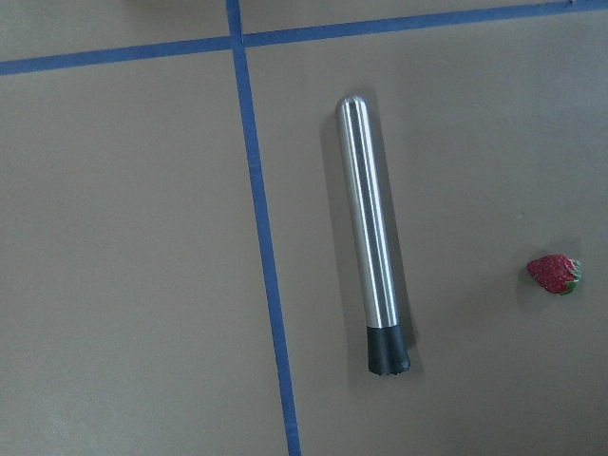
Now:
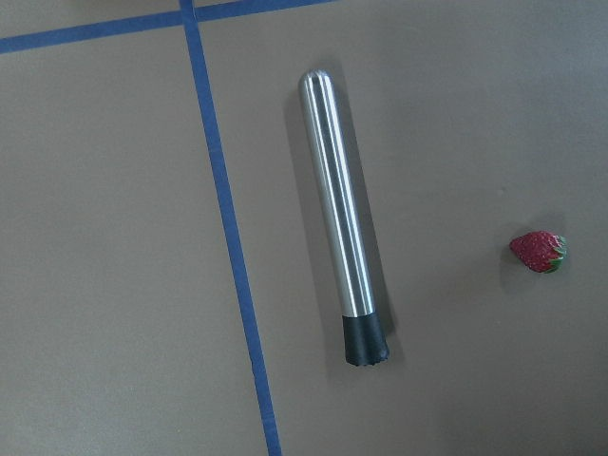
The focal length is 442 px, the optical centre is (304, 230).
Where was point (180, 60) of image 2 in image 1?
[227, 81]
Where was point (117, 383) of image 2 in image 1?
[149, 382]
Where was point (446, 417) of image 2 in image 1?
[461, 430]
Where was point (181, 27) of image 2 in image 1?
[230, 51]
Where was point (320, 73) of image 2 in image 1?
[357, 99]
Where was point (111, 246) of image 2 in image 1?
[152, 250]
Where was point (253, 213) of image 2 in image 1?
[286, 225]
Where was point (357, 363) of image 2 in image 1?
[380, 372]
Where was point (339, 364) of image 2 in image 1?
[362, 372]
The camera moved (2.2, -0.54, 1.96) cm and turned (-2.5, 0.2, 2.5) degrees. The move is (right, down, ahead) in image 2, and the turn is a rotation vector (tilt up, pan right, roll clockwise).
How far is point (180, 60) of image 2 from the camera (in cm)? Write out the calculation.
In image 1: (227, 81)
Lens distortion: small
Corrected for the turn = (227, 81) rotated by (2.5, -0.2, -2.5) degrees = (217, 63)
Parallax in x = 217 - 180 = 37 px
Pixels from centre = 217 - 304 = -87 px
Depth = (focal length · move right - pixels from centre · move ahead) / parallax = (442 · 2.2 - (-87) · 1.96) / 37 = (972.4 - (-170.52)) / 37 = 1142.92 / 37 = 30.9 cm
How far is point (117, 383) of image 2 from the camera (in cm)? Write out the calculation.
In image 1: (149, 382)
Lens distortion: small
Corrected for the turn = (149, 382) rotated by (2.5, -0.2, -2.5) degrees = (156, 367)
Parallax in x = 156 - 117 = 39 px
Pixels from centre = 156 - 304 = -148 px
Depth = (focal length · move right - pixels from centre · move ahead) / parallax = (442 · 2.2 - (-148) · 1.96) / 39 = (972.4 - (-290.08)) / 39 = 1262.48 / 39 = 32.4 cm
